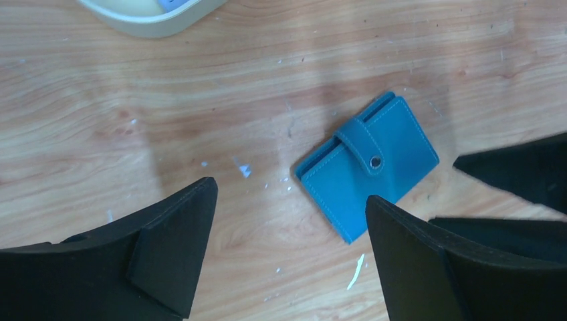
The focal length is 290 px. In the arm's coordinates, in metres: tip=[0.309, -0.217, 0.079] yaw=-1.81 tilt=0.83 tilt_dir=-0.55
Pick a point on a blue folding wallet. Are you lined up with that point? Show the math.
Blue folding wallet: pixel (376, 157)
Where the gripper would land if lowered vertically: (259, 180)
Gap right in the image ≈ 0.084 m
Gap up in the image ≈ 0.017 m
Image right, in the arm's axes = (cos(yaw), sin(yaw)) = (cos(-1.81), sin(-1.81)) = (-0.237, -0.972)
Image up, in the arm's axes = (-sin(yaw), cos(yaw)) = (0.972, -0.237)
Move = gap right * image right + gap up * image up = 0.084 * (-0.237, -0.972) + 0.017 * (0.972, -0.237) = (-0.003, -0.086) m
Goal = tip + move = (0.309, -0.217) + (-0.003, -0.086) = (0.306, -0.303) m
Length of the move = sqrt((-0.003)^2 + (-0.086)^2) = 0.086 m
Lined up (within 0.02 m)? 0.086 >= 0.02, so no
